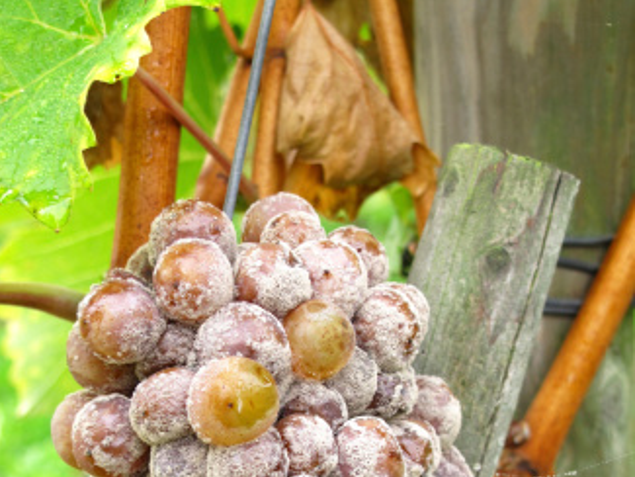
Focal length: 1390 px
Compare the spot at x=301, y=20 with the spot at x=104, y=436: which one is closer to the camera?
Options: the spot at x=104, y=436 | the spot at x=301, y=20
the spot at x=104, y=436
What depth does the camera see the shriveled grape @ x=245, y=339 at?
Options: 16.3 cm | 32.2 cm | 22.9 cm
22.9 cm
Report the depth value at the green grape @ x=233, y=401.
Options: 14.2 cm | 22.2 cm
22.2 cm
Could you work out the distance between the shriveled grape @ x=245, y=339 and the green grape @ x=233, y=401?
1.3 cm
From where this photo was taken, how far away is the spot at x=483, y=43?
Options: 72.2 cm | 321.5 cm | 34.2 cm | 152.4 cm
34.2 cm
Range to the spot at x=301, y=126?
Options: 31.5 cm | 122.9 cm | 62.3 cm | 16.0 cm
31.5 cm
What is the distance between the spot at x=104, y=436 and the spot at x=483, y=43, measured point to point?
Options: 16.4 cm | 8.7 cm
16.4 cm
